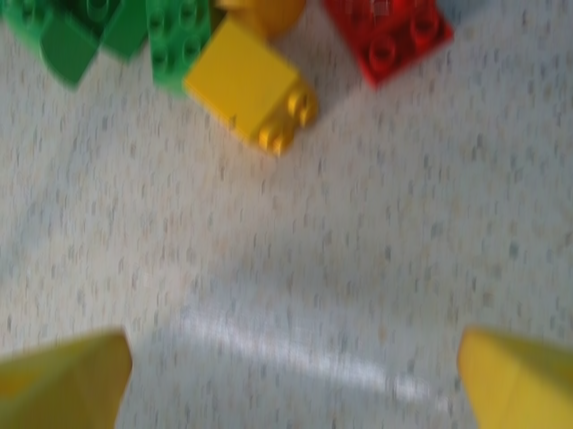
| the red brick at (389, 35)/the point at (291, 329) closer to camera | red brick at (389, 35) |
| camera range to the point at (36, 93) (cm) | 20 |
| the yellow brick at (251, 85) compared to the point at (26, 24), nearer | yellow brick at (251, 85) |
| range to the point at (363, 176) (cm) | 15 |
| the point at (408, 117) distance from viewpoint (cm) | 14 |
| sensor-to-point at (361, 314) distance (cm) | 15 |
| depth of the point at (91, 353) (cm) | 8 |
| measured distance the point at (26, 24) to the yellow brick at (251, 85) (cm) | 12 |
